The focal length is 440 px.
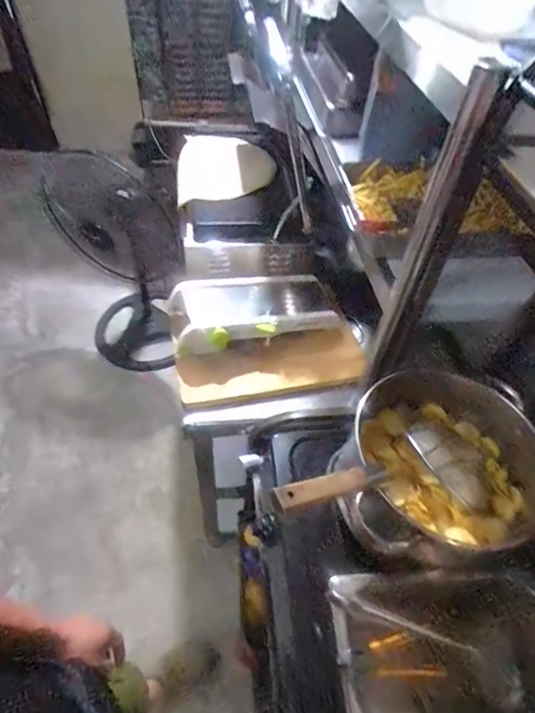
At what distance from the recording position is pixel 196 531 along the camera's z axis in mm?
1416

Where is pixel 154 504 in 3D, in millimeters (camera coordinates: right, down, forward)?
(-418, 551, 1616)

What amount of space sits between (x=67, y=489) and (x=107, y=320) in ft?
2.925

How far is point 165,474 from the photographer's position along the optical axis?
165.9cm

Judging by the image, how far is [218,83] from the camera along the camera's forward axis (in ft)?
5.220

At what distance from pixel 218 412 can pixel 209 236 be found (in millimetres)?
421

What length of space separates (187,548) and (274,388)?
80.5 centimetres

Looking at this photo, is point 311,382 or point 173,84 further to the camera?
point 173,84

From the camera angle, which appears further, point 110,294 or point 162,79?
point 110,294

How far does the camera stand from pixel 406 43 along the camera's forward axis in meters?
0.639

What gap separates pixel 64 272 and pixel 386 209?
1953 mm

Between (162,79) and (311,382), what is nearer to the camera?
(311,382)

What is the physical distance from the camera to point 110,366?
6.545 ft

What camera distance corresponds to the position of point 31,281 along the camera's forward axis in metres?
2.353

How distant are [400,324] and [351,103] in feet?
2.072

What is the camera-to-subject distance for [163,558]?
1390 millimetres

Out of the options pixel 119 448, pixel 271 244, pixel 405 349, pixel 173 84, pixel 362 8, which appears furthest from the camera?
pixel 119 448

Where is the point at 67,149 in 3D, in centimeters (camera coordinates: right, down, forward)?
(-64.4, -67.0, 140.5)

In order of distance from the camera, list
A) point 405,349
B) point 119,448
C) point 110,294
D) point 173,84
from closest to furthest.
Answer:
point 405,349 < point 173,84 < point 119,448 < point 110,294

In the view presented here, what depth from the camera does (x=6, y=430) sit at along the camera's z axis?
1811 millimetres

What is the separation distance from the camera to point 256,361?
3.110 feet

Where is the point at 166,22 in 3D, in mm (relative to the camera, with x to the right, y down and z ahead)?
(-332, -1099, 1433)

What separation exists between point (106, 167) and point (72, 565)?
1.336m
